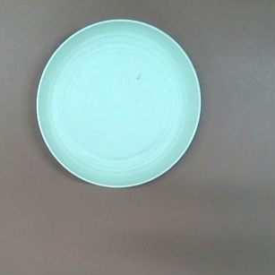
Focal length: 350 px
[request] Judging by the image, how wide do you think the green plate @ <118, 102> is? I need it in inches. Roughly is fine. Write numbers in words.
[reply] nine inches
